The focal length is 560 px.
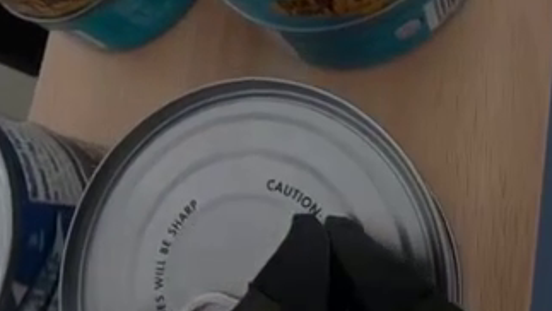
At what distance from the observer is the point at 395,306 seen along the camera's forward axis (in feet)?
0.23

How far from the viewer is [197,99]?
0.14m

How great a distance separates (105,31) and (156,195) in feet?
0.28

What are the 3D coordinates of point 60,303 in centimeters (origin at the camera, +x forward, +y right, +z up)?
(13.9, -5.4, -3.7)

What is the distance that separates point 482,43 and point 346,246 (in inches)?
4.00

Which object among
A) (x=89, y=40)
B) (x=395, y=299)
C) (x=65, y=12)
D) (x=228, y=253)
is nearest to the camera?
(x=395, y=299)

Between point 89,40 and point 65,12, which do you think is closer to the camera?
point 65,12

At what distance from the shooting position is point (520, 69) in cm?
16.0

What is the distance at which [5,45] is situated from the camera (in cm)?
96.4

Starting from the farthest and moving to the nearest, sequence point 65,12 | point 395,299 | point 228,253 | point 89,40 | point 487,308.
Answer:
point 89,40 > point 65,12 > point 487,308 > point 228,253 > point 395,299

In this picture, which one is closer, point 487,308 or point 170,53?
point 487,308

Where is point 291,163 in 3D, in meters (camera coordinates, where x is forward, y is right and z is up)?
(0.125, 0.004, -0.002)

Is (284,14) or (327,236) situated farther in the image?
(284,14)

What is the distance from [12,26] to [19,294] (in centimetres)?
93.3

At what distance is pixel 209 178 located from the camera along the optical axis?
0.431 ft

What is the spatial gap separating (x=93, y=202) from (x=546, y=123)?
126mm

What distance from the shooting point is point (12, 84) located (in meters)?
1.50

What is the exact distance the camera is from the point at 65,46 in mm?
227

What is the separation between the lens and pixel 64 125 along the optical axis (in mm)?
219

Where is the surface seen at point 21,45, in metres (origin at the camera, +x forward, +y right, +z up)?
(0.983, -0.450, 0.195)

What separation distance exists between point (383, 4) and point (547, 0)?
56 millimetres

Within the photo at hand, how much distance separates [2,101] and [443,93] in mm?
1560

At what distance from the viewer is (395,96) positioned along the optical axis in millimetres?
172
